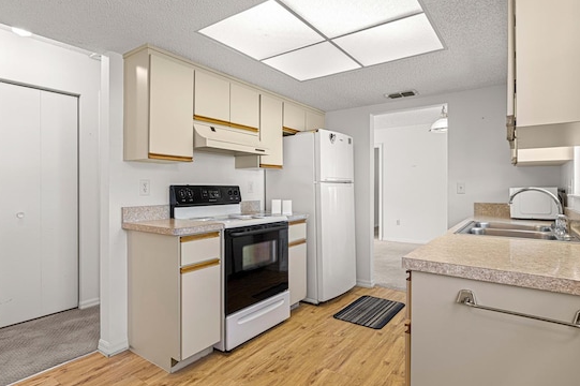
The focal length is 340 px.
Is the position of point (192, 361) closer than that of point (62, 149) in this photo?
Yes

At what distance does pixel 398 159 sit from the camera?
6958 millimetres

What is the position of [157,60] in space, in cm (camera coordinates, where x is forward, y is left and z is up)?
(230, 93, 92)

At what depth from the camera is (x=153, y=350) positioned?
7.39ft

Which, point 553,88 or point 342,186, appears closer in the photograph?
point 553,88

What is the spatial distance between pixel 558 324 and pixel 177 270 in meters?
1.82

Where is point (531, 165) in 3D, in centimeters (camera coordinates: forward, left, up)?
(313, -216, 25)

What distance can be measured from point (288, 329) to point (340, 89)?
226 centimetres

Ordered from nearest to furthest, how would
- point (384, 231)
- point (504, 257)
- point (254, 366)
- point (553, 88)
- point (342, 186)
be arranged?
point (553, 88), point (504, 257), point (254, 366), point (342, 186), point (384, 231)

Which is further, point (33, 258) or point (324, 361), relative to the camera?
point (33, 258)

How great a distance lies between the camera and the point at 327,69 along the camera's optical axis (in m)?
2.83

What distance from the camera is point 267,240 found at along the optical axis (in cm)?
277

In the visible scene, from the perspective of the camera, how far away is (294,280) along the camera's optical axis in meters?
3.22

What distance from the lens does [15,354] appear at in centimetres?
230

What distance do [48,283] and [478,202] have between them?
4.13 metres

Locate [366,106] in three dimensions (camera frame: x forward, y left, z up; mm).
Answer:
(3992, -888, 1019)

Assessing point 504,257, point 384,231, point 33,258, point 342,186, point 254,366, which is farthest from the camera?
point 384,231

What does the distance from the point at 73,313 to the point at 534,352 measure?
343 centimetres

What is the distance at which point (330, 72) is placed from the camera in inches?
114

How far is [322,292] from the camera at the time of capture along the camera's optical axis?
134 inches

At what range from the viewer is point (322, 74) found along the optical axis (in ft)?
9.68

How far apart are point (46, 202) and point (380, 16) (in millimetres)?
3105

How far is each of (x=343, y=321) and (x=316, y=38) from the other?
232 centimetres
